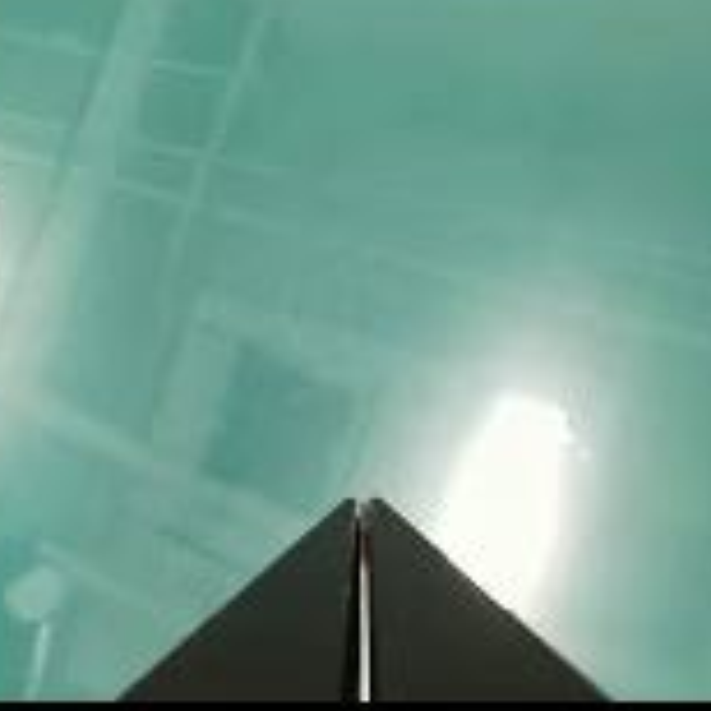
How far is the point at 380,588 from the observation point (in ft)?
0.450

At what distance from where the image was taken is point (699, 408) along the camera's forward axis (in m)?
0.376

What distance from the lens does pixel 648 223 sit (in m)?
0.395

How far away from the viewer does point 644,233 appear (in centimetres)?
39.5

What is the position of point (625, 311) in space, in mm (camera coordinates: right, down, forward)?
(99, -16, 393)

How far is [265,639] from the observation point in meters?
0.116

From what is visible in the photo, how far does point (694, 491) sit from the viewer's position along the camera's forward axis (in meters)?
0.369

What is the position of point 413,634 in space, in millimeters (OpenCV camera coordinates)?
(7, 33, 125)

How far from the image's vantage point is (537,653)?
4.57 inches

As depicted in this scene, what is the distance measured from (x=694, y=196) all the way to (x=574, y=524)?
0.415 ft

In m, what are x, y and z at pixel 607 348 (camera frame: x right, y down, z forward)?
(0.092, -0.002, 0.393)

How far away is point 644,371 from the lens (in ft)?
1.267

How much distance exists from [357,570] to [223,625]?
0.078 feet

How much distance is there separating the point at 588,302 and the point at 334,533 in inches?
10.52

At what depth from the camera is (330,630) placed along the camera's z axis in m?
0.118
